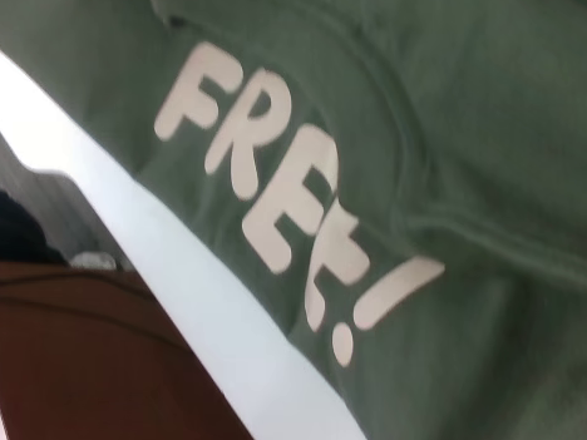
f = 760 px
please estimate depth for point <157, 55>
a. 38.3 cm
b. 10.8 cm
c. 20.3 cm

a.

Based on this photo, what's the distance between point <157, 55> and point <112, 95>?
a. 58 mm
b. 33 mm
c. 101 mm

b.

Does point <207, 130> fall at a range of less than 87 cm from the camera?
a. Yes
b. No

a.

